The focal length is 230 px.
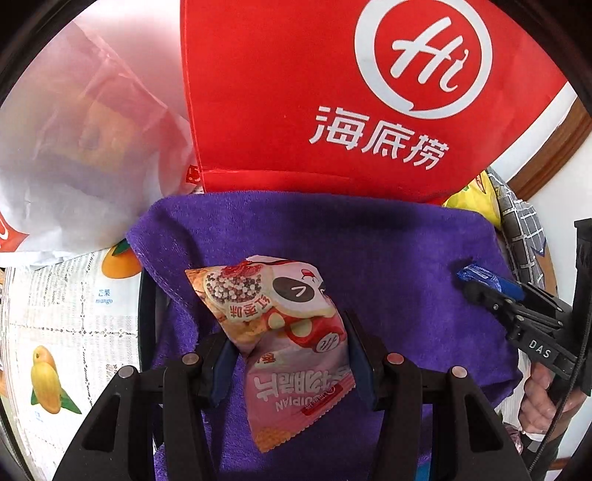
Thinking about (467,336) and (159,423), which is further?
(467,336)

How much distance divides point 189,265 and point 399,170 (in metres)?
0.155

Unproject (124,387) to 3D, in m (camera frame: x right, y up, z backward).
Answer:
(-0.057, -0.044, -0.052)

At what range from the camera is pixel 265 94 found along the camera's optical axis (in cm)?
8.6

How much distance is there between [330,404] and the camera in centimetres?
9.1

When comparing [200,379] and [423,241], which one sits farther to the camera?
[423,241]

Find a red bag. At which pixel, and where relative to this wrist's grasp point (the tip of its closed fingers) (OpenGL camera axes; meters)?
(332, 92), offset (0.020, 0.114, 0.043)

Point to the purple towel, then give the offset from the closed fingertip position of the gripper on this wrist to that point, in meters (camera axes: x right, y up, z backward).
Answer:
[370,239], offset (0.066, 0.049, -0.053)

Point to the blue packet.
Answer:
(476, 276)

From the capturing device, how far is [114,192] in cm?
10.4

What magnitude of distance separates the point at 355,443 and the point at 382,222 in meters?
0.177

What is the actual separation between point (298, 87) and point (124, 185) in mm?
116

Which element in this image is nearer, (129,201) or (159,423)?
(159,423)

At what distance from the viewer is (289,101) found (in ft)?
0.299

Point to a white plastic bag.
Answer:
(73, 148)

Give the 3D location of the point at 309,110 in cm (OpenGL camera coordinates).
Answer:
(0.9, 7.4, -9.7)

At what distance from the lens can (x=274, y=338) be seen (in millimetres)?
87

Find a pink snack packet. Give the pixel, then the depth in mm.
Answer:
(284, 332), 87 mm

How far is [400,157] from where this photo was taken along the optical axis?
128mm

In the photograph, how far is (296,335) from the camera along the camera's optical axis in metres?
0.087

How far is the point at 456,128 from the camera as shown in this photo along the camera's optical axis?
99 millimetres

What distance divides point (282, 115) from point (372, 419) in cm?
20.4
